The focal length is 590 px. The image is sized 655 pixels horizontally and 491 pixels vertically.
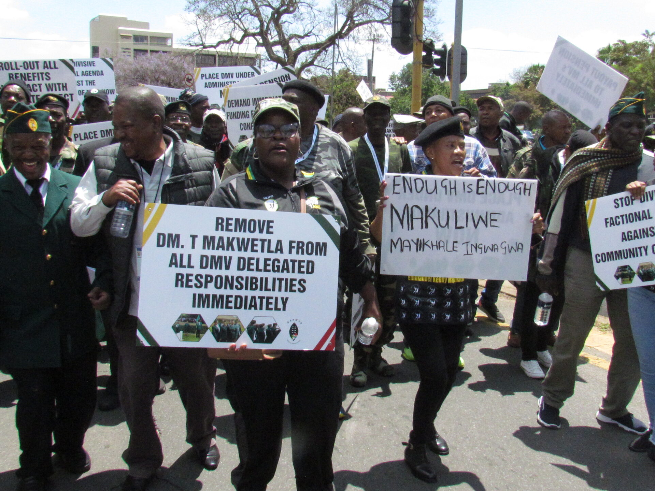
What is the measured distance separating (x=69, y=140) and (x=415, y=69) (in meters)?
6.27

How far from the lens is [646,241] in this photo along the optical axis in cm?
326

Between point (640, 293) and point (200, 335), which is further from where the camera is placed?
point (640, 293)

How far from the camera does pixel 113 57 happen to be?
57835mm

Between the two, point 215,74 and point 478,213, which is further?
point 215,74

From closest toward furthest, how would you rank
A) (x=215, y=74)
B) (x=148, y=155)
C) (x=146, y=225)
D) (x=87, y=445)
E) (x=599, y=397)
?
1. (x=146, y=225)
2. (x=148, y=155)
3. (x=87, y=445)
4. (x=599, y=397)
5. (x=215, y=74)

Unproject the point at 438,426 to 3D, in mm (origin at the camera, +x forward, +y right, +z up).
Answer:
(3903, 745, -1210)

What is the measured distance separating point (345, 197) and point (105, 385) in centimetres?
257

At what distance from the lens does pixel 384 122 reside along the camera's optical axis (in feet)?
15.7

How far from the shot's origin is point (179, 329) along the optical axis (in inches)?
92.1

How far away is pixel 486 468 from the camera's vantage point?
3388 mm

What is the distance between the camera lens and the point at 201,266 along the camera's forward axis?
7.75 ft

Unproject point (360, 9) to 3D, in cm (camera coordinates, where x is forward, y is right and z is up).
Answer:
(2872, 163, 1159)

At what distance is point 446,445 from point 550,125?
302 cm

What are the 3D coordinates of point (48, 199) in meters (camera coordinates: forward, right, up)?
(3.00, -1.42, 0.23)

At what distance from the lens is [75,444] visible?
328 centimetres

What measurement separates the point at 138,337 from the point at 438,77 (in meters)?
9.78

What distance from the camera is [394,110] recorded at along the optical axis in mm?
34712

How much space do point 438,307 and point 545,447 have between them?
4.12 feet

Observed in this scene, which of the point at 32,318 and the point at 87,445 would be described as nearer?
the point at 32,318

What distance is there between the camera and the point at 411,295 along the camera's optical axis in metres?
3.28

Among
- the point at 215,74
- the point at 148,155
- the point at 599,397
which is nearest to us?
the point at 148,155

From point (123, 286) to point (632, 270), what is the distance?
277 cm
